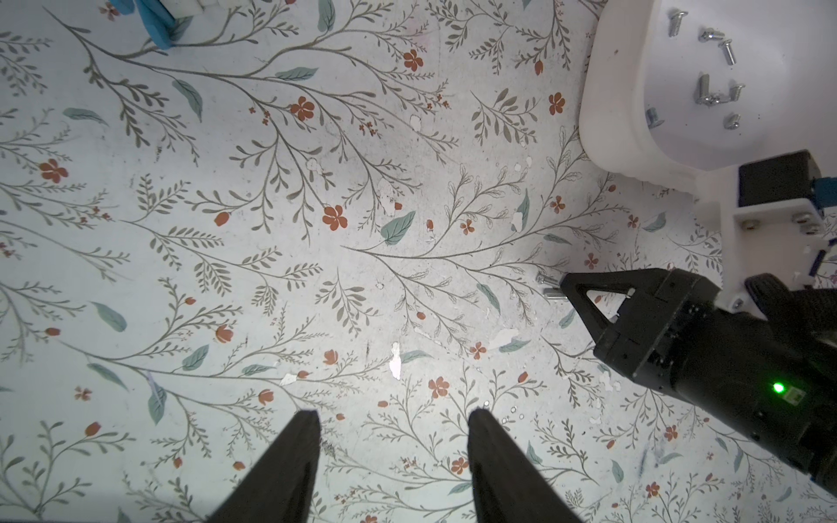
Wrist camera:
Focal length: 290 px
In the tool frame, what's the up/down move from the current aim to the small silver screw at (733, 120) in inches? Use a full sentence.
For the arm to point straight at the small silver screw at (733, 120), its up/down shift in the gripper's own frame is 3 inches up.
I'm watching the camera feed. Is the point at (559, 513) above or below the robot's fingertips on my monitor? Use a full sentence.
The point at (559, 513) appears below the robot's fingertips in the photo.
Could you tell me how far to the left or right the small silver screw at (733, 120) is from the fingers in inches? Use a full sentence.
The left-right offset of the small silver screw at (733, 120) with respect to the end effector is 12 inches to the right.
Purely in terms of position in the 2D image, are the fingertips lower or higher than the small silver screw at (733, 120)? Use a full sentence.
The fingertips are lower in the 2D image.
